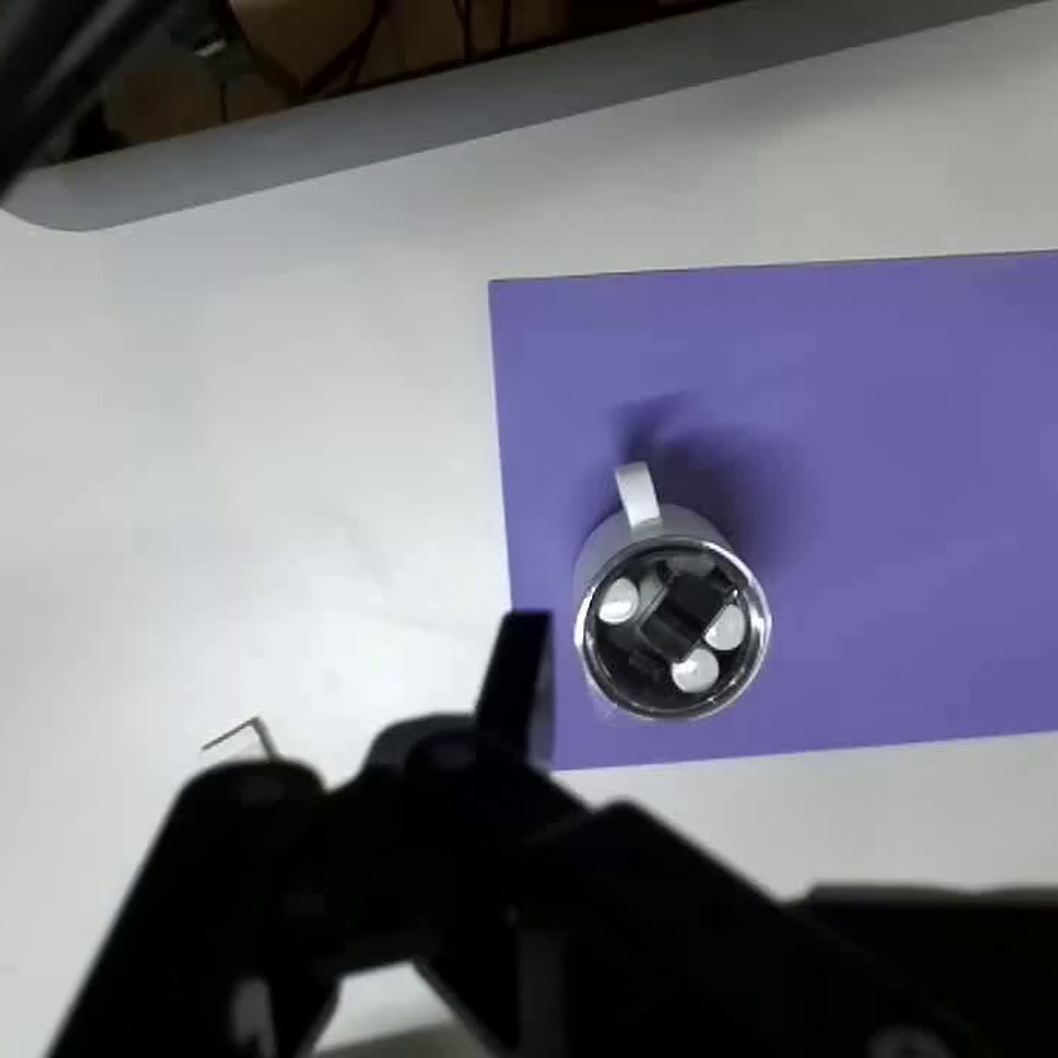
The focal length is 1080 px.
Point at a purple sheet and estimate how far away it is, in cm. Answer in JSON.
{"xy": [866, 406], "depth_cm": 55.8}
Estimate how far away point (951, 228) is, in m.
0.546
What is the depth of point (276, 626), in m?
0.554
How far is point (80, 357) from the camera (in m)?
0.522
